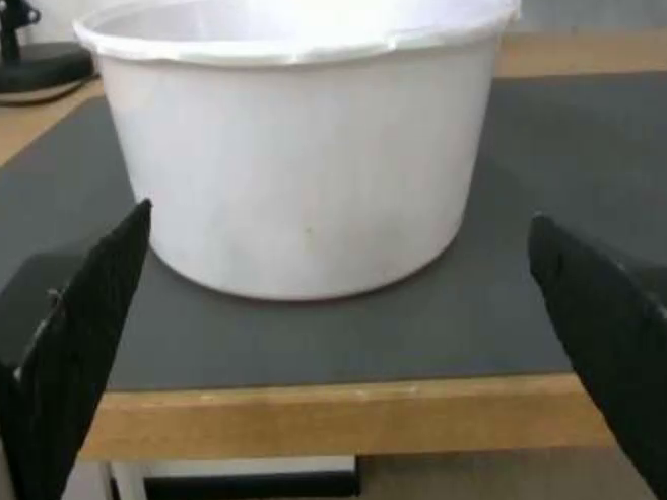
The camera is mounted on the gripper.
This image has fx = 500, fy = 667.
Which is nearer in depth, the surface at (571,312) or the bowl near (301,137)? surface at (571,312)
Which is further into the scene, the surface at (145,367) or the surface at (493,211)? surface at (493,211)
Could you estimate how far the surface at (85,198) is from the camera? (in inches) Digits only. 13
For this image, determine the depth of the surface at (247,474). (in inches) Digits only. 43
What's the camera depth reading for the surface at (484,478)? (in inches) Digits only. 45
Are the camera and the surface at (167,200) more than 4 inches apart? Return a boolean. true
